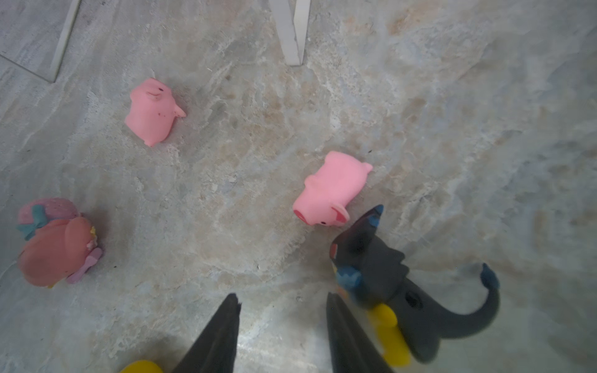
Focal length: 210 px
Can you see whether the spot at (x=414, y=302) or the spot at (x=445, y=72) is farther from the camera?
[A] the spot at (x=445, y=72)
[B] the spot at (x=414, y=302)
[A] the spot at (x=445, y=72)

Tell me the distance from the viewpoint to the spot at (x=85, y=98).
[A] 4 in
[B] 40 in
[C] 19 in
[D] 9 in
[D] 9 in

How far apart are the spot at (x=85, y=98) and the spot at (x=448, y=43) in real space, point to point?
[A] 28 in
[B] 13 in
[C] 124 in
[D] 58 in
[B] 13 in

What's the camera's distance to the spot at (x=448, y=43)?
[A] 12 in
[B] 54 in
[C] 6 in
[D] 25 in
[C] 6 in

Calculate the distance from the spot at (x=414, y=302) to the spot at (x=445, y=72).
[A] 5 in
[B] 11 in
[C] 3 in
[A] 5 in

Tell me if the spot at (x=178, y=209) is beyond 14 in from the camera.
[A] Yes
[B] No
[B] No

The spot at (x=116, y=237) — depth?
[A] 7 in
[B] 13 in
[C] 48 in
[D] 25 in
[A] 7 in

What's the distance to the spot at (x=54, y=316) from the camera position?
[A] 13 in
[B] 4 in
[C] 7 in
[C] 7 in

